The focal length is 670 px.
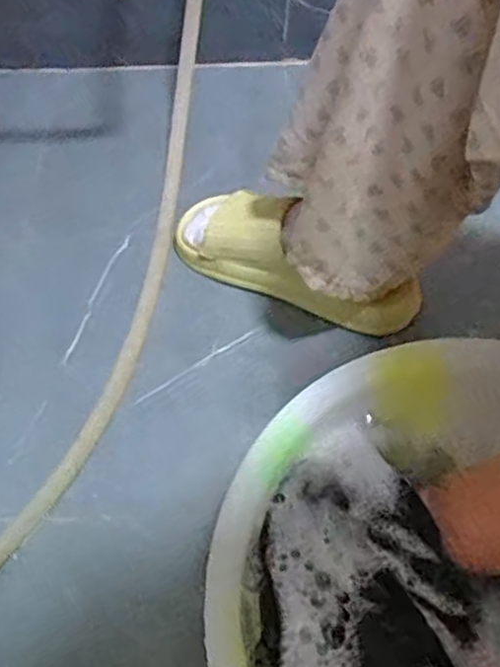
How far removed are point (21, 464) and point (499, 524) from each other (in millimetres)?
369

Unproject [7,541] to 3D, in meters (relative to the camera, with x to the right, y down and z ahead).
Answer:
(-0.187, 0.158, 0.514)

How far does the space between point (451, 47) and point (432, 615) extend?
0.340 meters

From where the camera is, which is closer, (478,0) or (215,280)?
(478,0)

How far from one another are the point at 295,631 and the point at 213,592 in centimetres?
5.2

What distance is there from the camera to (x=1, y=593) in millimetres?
498

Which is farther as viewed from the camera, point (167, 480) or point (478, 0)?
point (167, 480)

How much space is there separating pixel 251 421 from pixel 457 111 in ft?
1.002

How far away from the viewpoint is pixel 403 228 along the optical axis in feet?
1.726

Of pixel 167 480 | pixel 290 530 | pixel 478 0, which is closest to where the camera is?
pixel 478 0

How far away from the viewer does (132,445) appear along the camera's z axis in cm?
56.8

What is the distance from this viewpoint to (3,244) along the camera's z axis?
702 mm

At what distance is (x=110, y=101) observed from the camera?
842 mm

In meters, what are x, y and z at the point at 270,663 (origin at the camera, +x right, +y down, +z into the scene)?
(0.010, 0.179, 0.384)

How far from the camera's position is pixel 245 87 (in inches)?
32.93

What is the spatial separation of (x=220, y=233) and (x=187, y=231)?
4.3 centimetres

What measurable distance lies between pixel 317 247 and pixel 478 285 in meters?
0.236

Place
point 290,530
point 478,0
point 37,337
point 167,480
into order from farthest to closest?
1. point 37,337
2. point 167,480
3. point 290,530
4. point 478,0

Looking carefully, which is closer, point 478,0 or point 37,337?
point 478,0

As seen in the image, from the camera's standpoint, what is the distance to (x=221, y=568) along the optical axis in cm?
41.9

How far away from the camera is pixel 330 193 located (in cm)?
48.1

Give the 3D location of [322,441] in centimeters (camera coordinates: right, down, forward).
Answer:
(4.9, 7.4, 48.0)

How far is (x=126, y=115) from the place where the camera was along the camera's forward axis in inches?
32.12
